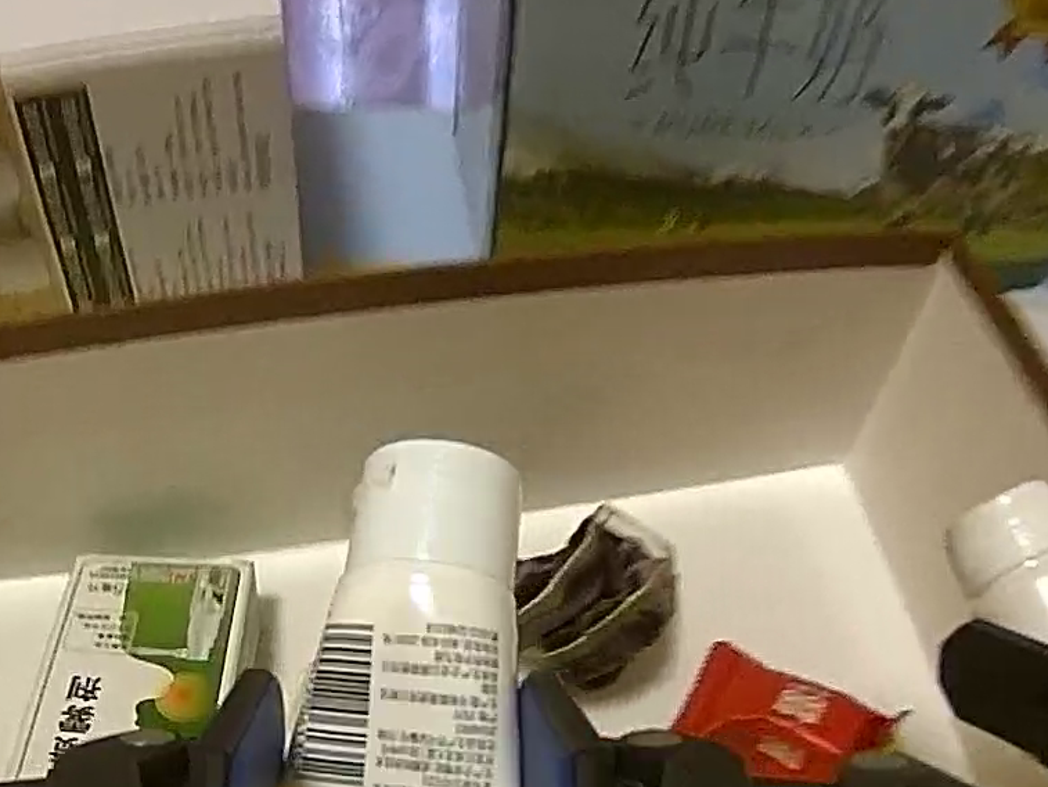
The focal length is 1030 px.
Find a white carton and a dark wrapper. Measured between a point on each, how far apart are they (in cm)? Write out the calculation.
White carton: at (71, 118), depth ≈ 31.9 cm
Dark wrapper: at (598, 595), depth ≈ 28.5 cm
Difference across the image ≈ 22.3 cm
Depth difference = 31.9 - 28.5 = 3.4 cm
Distance = sqrt(difference across the image^2 + depth difference^2) = sqrt(22.3^2 + 3.4^2) = 22.6 cm
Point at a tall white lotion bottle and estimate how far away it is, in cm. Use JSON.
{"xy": [416, 657], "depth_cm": 14.4}
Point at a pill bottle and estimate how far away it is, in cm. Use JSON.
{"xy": [1021, 553], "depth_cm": 15.6}
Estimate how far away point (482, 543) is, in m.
0.155
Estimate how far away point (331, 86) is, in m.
1.392
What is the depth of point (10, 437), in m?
0.276
